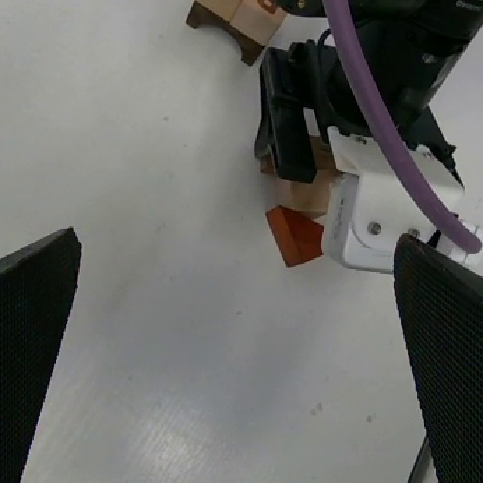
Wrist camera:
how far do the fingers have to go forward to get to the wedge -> About 0.120 m
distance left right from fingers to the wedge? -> 0.032 m to the right
